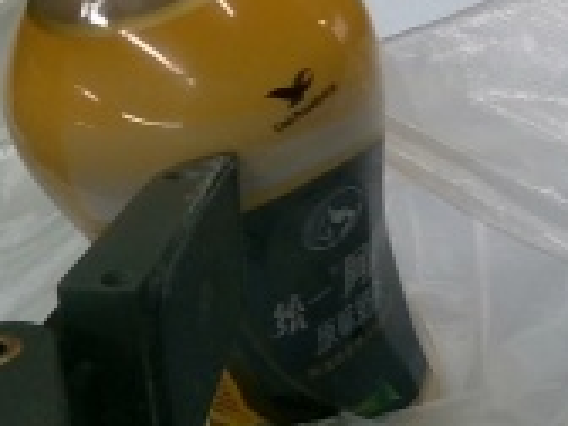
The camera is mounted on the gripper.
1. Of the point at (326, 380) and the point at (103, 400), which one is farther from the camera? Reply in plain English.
The point at (326, 380), it's more distant.
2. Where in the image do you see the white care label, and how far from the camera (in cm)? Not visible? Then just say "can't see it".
can't see it
